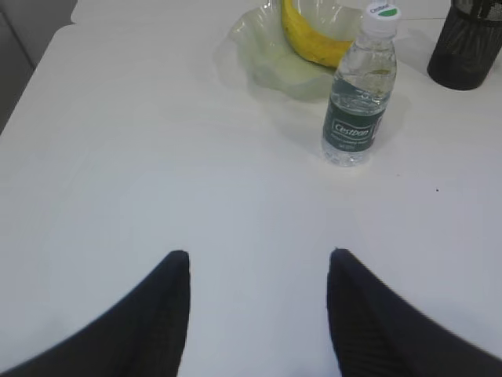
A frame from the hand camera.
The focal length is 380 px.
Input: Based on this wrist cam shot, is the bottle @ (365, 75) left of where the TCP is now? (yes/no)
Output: no
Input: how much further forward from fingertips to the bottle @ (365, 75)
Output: 0.280 meters.
